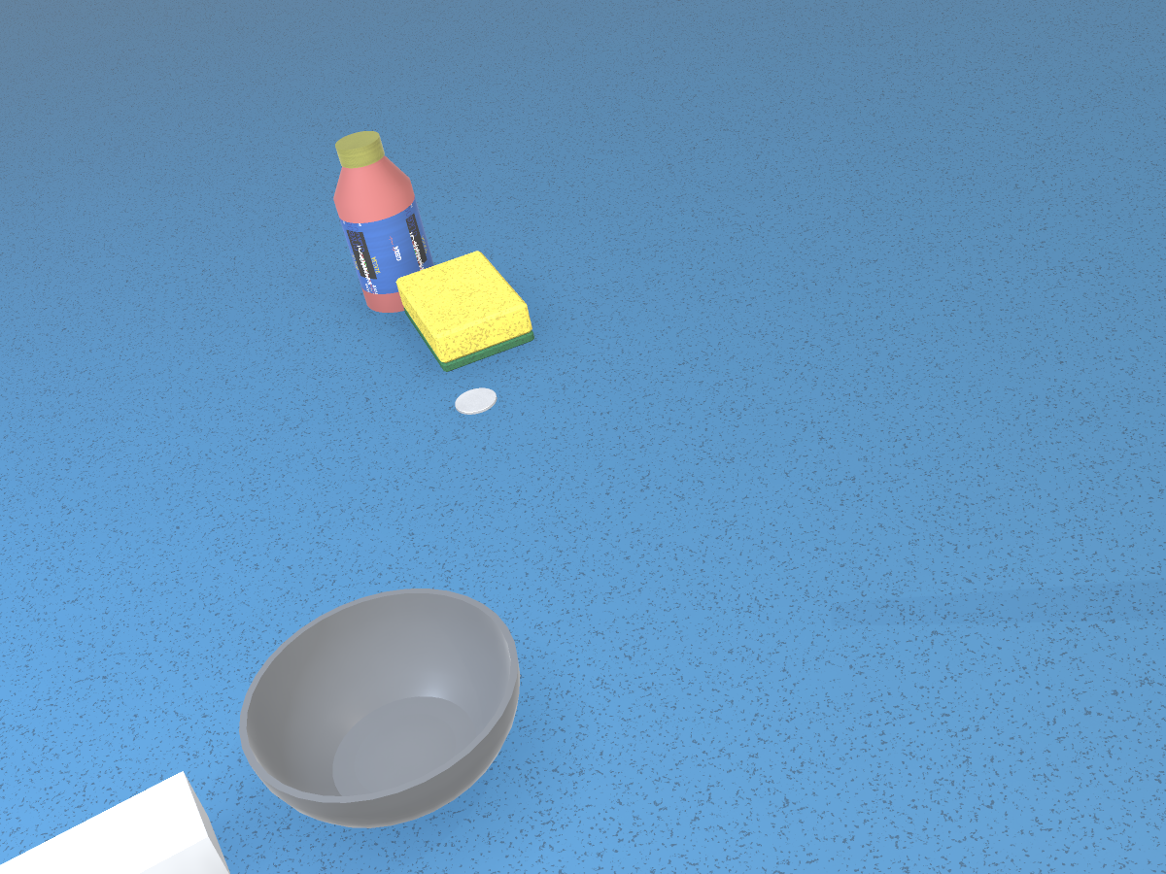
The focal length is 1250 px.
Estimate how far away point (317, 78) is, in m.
1.343
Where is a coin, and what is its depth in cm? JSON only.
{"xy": [475, 401], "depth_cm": 75.7}
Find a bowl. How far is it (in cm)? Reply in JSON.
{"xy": [383, 707], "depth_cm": 55.8}
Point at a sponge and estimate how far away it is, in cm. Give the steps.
Position in the image: (464, 311)
Edges: (415, 328), (514, 291)
Apparent size = √((514 − 415)² + (328 − 291)²) = 106 px
Physical size ≈ 6.9 cm
Depth = focal length × physical size ÷ apparent size = 1250 × 6.9 ÷ 106 = 81.4 cm
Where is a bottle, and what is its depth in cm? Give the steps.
Position in the image: (379, 219)
Edges: (355, 133), (398, 277)
Apparent size = √((398 − 355)² + (277 − 133)²) = 150 px
Physical size ≈ 9.8 cm
Depth = focal length × physical size ÷ apparent size = 1250 × 9.8 ÷ 150 = 81.7 cm
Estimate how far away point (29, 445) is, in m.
0.814
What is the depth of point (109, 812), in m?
0.500
